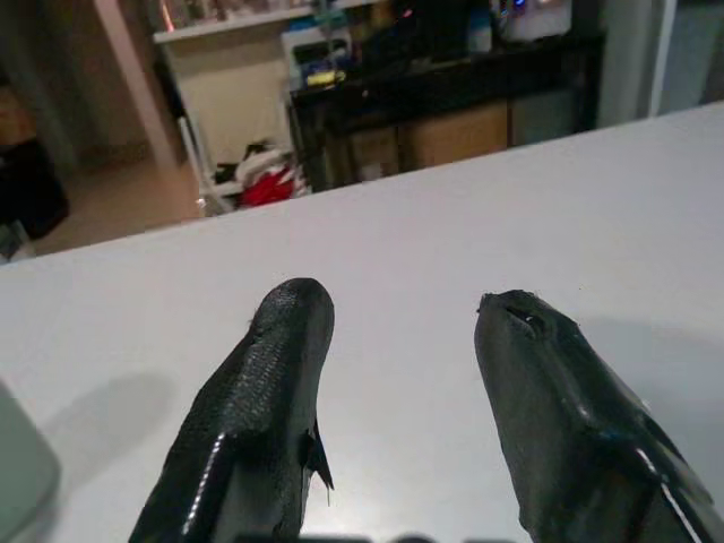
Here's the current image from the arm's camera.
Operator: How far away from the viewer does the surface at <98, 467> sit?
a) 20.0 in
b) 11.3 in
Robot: b
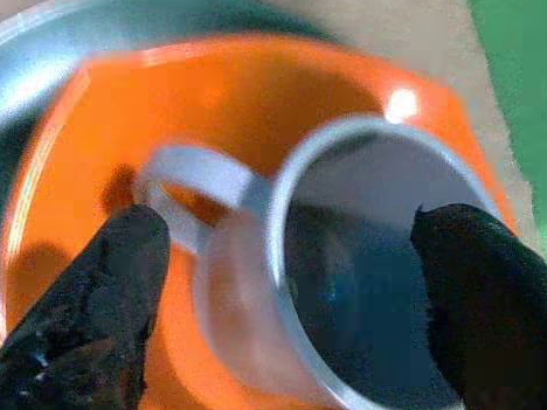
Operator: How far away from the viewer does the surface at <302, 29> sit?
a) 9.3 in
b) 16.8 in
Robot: a
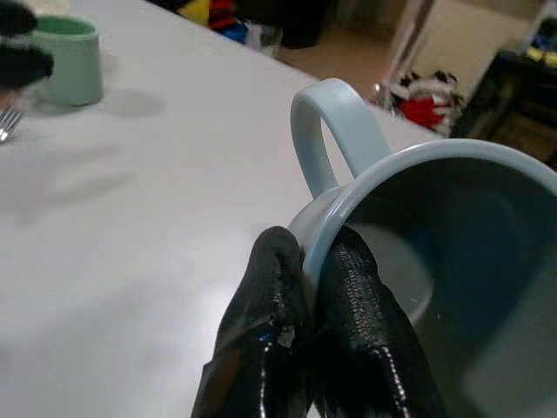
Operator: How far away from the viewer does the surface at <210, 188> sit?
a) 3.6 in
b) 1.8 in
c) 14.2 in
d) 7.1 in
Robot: c
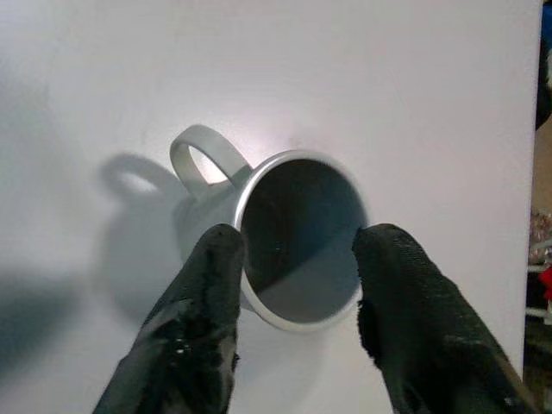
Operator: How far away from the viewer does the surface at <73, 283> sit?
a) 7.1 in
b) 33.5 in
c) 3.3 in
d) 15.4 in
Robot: a
